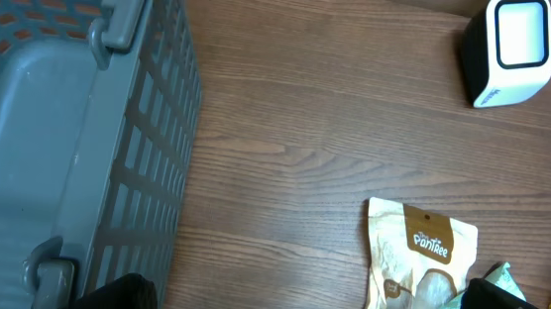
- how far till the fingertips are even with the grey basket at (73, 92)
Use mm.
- About 327 mm.
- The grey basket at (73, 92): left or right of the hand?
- Left.
